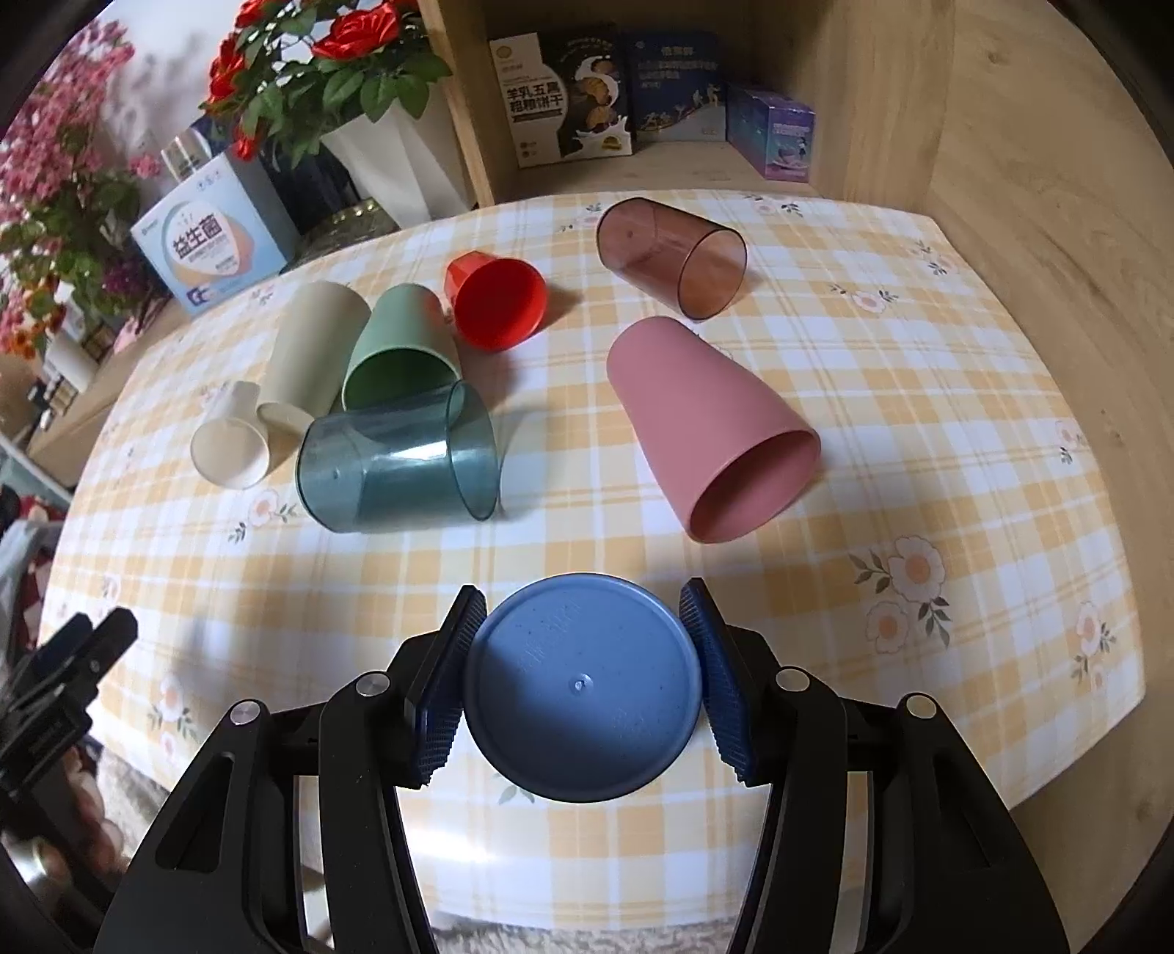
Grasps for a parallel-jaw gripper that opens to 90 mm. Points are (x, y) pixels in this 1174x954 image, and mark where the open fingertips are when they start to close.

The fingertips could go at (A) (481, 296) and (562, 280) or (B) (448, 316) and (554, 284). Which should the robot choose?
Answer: B

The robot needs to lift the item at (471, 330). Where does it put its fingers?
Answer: [[429, 310], [550, 267]]

